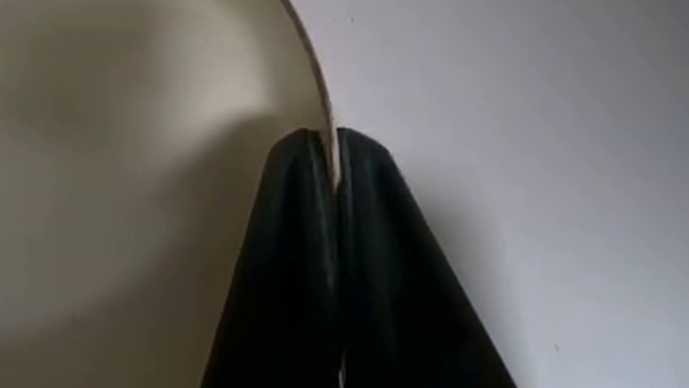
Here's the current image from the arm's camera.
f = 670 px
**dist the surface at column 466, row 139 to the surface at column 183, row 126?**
Roughly 62 millimetres.

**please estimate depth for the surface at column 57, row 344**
It's 147 millimetres away.

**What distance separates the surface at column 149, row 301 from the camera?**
The surface at column 149, row 301 sits about 147 millimetres away.

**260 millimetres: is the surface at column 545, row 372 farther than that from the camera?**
nope

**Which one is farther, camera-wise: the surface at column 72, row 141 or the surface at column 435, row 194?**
The surface at column 72, row 141 is more distant.

